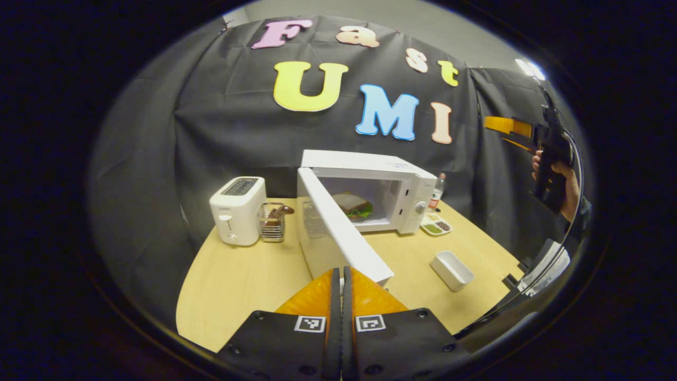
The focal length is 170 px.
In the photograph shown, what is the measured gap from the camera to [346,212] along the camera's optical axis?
2.077ft

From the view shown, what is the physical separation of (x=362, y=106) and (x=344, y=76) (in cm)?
20.3

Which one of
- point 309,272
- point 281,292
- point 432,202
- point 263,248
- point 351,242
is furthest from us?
point 432,202

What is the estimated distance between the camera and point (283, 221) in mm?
528

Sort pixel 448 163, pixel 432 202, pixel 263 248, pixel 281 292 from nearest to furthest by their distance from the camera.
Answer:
pixel 281 292
pixel 263 248
pixel 432 202
pixel 448 163

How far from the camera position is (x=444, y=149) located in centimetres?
91.2

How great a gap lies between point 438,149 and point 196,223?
1535mm

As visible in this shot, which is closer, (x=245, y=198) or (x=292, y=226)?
(x=245, y=198)

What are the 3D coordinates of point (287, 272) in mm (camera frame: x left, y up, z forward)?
(137, -238, 394)

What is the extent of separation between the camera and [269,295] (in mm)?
309

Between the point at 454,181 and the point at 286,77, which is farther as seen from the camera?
the point at 454,181

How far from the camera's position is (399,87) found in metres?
0.708

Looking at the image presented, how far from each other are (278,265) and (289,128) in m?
0.607

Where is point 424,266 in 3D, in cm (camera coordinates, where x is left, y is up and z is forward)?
(-27.2, -26.1, 44.3)

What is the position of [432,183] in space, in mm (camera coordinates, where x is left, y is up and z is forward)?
(-316, 39, 510)

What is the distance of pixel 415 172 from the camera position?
515mm

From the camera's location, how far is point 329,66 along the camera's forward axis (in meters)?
0.594

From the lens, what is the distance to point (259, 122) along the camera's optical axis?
0.612m

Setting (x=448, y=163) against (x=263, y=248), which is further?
(x=448, y=163)

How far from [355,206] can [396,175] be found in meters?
0.219

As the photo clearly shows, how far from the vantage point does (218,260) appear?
0.363m

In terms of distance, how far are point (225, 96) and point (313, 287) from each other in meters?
0.855

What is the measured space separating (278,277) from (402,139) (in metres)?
0.909
